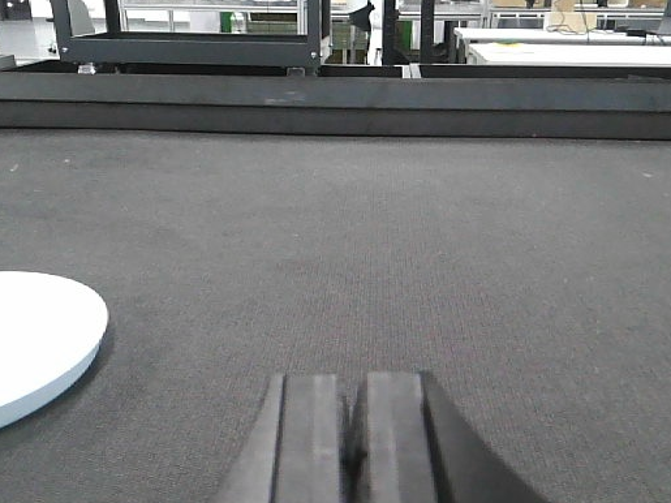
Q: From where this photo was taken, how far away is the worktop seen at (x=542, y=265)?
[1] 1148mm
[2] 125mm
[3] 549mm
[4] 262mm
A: 3
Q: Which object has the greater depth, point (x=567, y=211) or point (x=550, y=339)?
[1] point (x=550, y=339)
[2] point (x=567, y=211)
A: 2
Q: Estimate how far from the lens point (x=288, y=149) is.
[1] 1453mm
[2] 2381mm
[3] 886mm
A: 3
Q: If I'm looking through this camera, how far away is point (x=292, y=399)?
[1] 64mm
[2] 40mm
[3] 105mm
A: 3
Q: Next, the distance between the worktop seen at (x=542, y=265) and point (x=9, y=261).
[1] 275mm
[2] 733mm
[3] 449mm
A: 3
